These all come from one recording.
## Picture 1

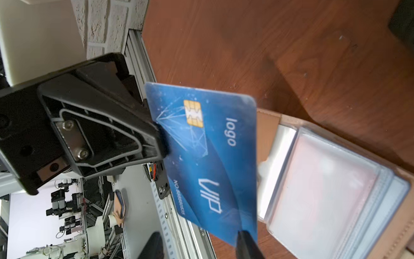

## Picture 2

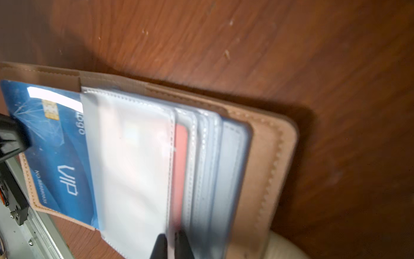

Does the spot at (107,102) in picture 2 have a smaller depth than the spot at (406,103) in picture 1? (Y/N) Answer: Y.
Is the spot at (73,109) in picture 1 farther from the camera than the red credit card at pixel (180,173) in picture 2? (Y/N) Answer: Y.
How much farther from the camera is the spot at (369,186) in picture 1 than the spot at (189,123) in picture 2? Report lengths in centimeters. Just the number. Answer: 6.6
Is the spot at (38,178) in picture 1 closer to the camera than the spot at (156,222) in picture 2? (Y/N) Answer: N.
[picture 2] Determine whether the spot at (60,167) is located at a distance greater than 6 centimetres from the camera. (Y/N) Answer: Y.
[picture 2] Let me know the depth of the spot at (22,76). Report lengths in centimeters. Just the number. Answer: 9.9
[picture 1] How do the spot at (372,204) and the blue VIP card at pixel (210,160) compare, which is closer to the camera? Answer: blue VIP card at pixel (210,160)
